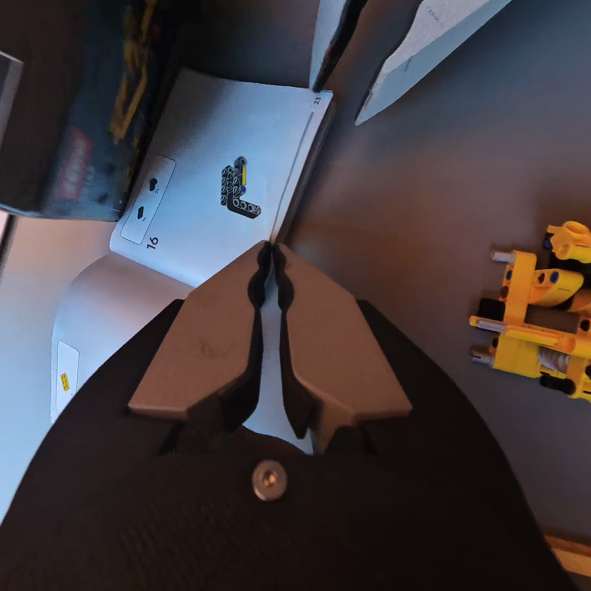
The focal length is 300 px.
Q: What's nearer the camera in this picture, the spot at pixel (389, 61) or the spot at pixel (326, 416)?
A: The spot at pixel (326, 416)
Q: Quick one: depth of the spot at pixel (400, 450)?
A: 2.4 inches
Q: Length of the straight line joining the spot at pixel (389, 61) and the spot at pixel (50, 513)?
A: 6.3 inches
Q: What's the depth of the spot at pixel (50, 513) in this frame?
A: 1.9 inches
